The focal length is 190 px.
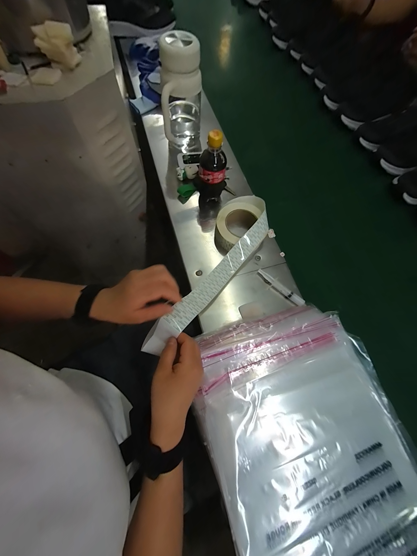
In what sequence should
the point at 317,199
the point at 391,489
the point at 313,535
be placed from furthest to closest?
the point at 317,199
the point at 391,489
the point at 313,535

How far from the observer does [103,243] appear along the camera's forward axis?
2.622 feet

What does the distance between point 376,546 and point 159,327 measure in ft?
1.375

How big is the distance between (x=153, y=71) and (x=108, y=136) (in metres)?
0.382

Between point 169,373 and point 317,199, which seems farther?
point 317,199

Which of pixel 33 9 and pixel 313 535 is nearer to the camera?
pixel 313 535

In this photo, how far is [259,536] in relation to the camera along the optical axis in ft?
0.820

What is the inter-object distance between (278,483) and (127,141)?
766 millimetres

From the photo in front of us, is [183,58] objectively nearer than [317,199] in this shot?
Yes

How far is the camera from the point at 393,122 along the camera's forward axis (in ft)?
2.070

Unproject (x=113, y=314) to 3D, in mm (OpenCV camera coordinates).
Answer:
(-139, 53, 284)

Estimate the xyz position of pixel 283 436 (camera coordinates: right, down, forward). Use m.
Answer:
(0.114, 0.243, 0.296)

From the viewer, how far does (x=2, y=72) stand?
0.376m

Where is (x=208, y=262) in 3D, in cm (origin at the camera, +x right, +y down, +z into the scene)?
(-0.1, -3.6, 45.6)

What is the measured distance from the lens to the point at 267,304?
42.8cm

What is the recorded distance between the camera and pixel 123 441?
12.61 inches

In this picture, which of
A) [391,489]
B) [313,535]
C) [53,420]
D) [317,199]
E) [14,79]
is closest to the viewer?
[53,420]

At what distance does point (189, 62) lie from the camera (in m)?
0.419

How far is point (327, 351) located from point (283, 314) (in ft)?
0.312

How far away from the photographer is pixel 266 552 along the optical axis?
24.6 cm

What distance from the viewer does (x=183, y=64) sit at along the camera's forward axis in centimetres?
41.8

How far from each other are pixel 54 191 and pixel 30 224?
20.5cm

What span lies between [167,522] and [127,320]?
0.237m
